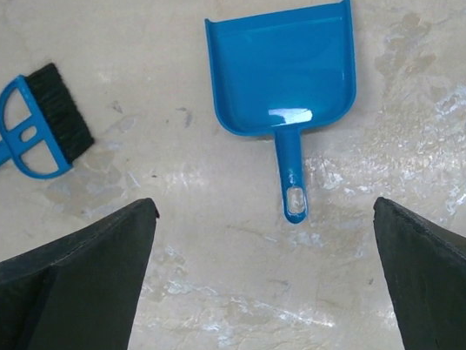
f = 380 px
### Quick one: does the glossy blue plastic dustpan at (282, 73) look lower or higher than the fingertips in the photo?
higher

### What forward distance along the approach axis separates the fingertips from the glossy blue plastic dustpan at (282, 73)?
19.8 centimetres

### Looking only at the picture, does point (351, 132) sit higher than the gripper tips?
yes

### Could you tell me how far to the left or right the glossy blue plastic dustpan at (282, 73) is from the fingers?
1.7 centimetres right

